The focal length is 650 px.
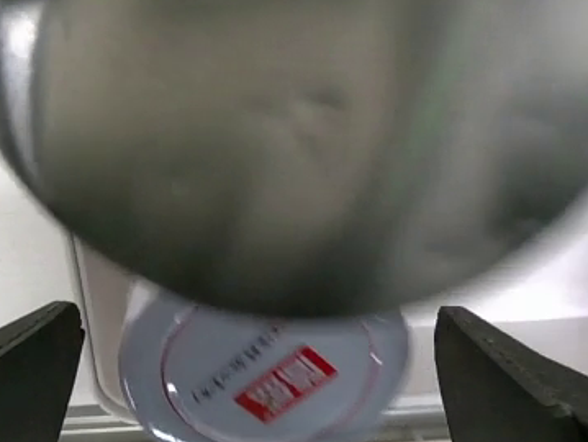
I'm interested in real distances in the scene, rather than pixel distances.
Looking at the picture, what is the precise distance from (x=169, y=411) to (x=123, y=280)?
89 millimetres

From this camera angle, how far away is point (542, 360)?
0.344 ft

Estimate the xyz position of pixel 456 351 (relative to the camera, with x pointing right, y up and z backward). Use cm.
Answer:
(3.3, -2.7, -13.1)

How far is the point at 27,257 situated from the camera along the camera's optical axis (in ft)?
0.743

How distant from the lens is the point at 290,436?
15.4 cm

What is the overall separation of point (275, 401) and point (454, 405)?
0.138 feet

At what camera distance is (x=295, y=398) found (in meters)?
0.151

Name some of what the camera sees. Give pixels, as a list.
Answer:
- silver cap [321,77]

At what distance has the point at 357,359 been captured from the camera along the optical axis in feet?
0.483

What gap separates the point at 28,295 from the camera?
23.4 cm

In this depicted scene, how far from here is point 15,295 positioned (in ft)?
0.765

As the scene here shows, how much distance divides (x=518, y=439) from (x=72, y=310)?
9.9 centimetres

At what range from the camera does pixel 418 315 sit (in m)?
0.251

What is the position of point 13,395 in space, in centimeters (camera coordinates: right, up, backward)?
(-5.0, -3.1, -11.2)
